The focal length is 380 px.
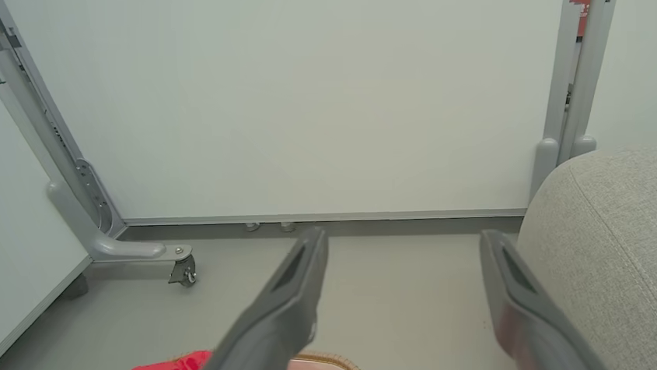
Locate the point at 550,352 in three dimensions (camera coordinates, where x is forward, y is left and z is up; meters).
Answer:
(0.064, -0.041, -0.031)

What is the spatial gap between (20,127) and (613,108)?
1043 mm

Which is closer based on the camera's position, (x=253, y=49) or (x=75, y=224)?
(x=253, y=49)

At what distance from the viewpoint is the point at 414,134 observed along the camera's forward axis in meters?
0.717

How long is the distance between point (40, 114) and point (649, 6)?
3.601 feet

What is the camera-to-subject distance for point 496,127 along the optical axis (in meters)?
0.677

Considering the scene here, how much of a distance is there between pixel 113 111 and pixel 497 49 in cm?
73.4

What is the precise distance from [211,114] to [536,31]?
604mm

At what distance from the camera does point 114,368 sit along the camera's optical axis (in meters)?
0.694

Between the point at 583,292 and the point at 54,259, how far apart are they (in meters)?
0.876

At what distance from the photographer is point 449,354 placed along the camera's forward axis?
1.891ft

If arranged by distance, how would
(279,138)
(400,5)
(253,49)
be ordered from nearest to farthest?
(400,5) < (253,49) < (279,138)

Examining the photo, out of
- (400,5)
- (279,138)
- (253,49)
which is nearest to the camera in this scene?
(400,5)

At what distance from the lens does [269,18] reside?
0.671 meters

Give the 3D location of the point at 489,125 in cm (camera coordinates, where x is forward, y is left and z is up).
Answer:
(67.7, -29.8, 11.1)

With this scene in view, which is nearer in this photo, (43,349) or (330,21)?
(330,21)

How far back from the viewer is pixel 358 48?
0.665 m

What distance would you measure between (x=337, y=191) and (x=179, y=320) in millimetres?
393

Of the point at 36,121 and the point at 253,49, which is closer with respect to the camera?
the point at 253,49

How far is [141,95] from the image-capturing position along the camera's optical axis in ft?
2.602

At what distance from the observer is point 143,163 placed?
2.872ft

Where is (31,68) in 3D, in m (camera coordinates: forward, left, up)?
(0.799, 0.552, 0.217)

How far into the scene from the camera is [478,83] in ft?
2.125
